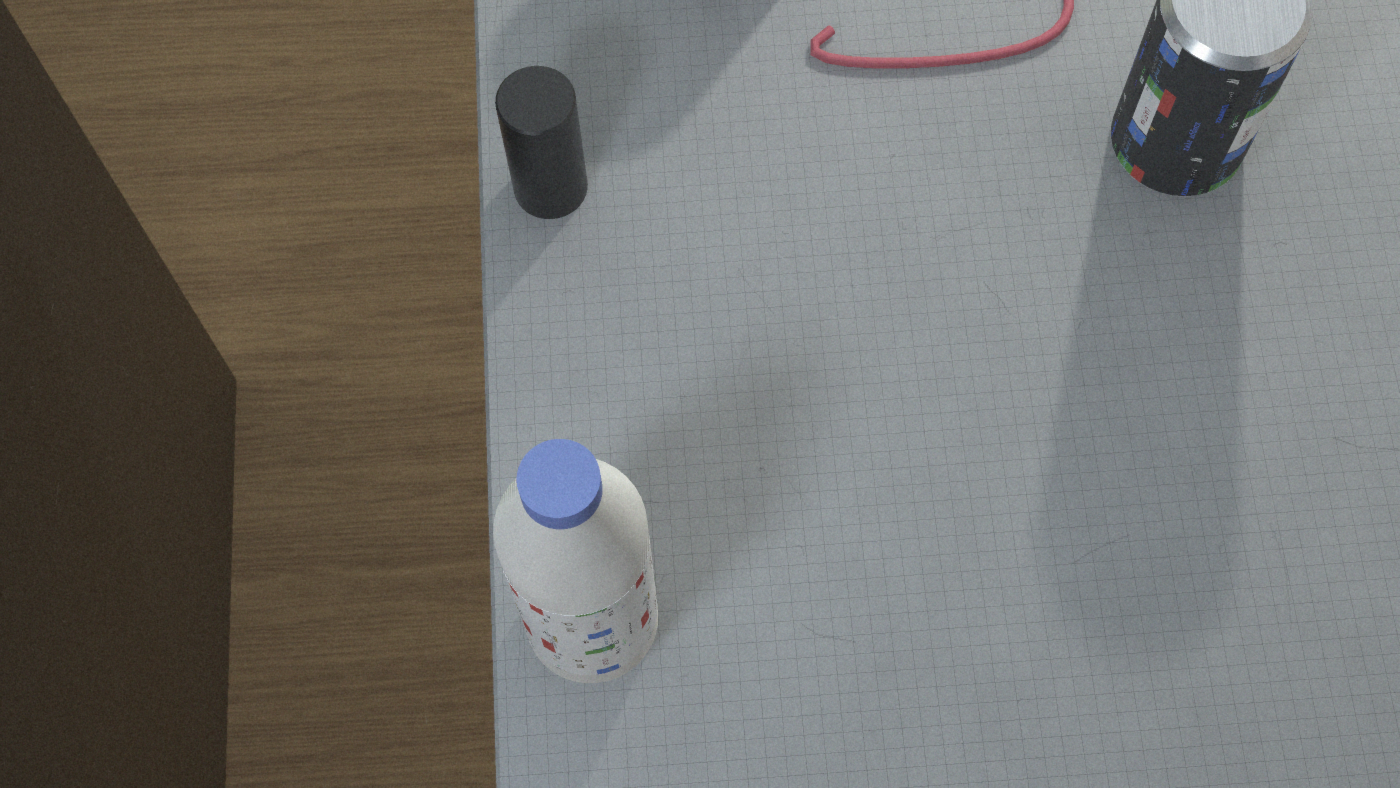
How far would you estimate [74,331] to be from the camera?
137.4 cm

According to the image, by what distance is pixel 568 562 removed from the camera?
691 millimetres

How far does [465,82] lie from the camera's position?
2.010 m

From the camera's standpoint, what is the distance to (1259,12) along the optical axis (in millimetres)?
810

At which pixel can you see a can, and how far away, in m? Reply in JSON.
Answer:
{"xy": [1203, 89], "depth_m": 0.823}

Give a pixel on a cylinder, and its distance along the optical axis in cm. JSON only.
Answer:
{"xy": [542, 141], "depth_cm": 84.3}

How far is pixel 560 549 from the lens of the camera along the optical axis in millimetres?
686

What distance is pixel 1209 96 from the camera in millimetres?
826

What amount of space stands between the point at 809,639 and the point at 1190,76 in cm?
29.9

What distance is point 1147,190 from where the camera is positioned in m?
0.915

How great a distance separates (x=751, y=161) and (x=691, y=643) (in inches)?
9.69

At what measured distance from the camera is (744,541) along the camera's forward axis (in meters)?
0.848

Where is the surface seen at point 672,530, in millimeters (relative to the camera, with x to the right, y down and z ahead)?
(-13, 62, 851)

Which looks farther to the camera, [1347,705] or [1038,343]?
[1038,343]

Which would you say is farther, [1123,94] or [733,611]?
[1123,94]

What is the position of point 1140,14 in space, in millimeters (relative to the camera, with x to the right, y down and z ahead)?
(225, -194, 954)

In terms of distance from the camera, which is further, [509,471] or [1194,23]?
[509,471]

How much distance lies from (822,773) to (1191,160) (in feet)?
1.094

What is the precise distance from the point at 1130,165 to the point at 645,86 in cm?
24.3
